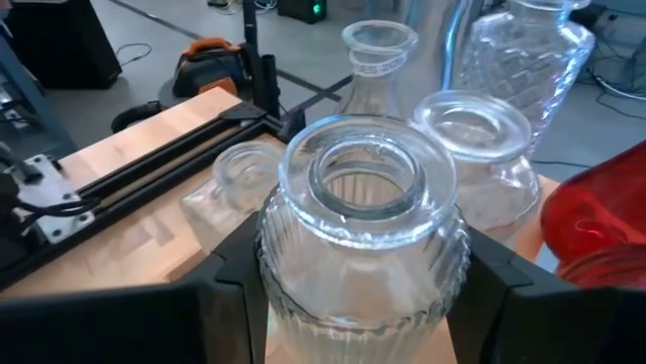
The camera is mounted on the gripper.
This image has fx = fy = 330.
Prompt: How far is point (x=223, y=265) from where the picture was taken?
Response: 3.0 in

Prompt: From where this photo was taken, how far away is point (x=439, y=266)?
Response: 3.2 in

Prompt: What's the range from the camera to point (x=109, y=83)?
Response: 89.2 in

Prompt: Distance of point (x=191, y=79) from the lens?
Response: 52.0 in

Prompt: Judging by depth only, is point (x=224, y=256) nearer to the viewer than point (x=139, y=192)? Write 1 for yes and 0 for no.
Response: 1

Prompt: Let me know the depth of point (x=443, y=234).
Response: 3.3 in

